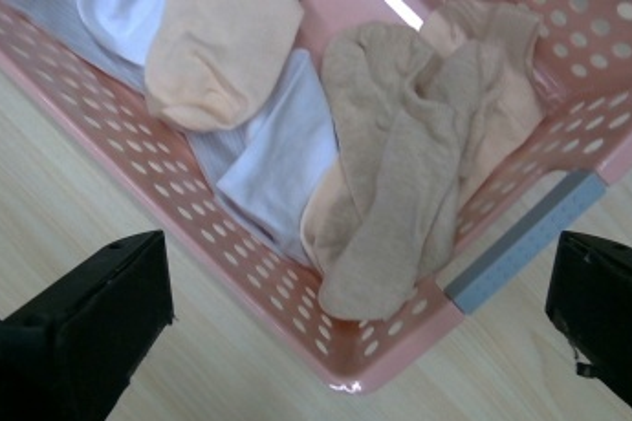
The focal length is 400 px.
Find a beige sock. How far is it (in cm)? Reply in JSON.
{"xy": [222, 41], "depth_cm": 22.0}
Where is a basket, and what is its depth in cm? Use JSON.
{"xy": [625, 52], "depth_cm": 18.3}
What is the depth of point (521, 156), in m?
0.227
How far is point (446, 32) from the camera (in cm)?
23.2
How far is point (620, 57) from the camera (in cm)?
18.8
